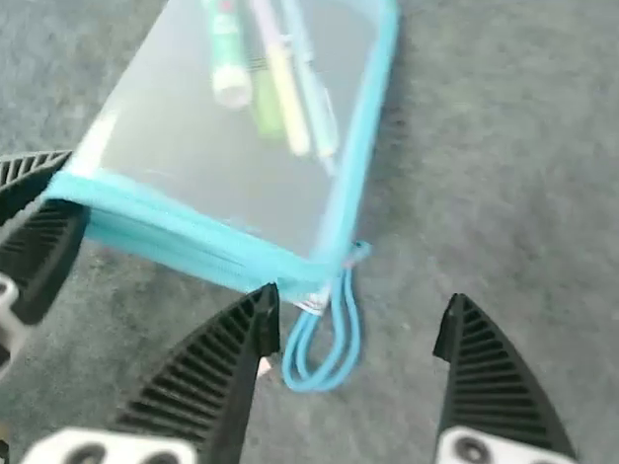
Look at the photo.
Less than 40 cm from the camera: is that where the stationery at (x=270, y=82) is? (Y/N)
Y
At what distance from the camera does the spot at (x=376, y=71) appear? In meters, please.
0.260 m
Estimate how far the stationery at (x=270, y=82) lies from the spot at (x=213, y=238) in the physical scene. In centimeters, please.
10.0 cm
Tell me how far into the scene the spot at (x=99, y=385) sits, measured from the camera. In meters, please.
0.279 m
